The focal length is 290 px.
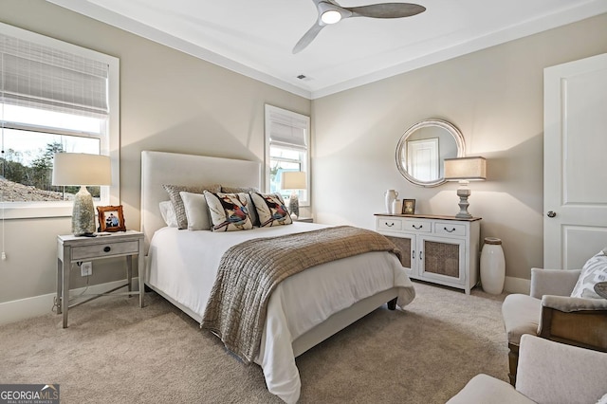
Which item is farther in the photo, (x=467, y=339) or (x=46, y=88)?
(x=46, y=88)

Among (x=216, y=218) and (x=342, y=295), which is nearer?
(x=342, y=295)

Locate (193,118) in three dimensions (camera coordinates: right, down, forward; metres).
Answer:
(-1.36, -1.04, 3.57)

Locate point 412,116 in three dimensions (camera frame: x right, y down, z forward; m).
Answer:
(1.48, -1.17, 3.94)

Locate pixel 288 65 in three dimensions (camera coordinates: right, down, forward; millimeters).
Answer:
(-208, -1928, 4090)

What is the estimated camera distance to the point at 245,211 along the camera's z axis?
2863 millimetres

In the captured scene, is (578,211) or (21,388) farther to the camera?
(578,211)

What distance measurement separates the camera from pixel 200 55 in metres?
3.58

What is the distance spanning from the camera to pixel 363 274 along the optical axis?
2.20 m

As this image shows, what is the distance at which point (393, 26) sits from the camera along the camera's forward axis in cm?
312

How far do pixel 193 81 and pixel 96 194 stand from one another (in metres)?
1.72

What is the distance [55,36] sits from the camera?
258 centimetres

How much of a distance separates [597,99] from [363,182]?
8.53ft

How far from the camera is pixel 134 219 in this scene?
121 inches

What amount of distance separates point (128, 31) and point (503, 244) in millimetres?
4662

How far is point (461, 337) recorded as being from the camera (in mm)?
2160

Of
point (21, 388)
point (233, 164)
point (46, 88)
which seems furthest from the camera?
point (233, 164)

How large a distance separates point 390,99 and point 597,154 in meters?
2.33

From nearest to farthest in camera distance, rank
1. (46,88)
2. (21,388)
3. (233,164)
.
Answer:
(21,388), (46,88), (233,164)

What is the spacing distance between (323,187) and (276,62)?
2.09 m

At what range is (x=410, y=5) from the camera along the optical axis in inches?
86.3

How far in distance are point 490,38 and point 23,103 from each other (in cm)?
468

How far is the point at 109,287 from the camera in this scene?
2891 millimetres
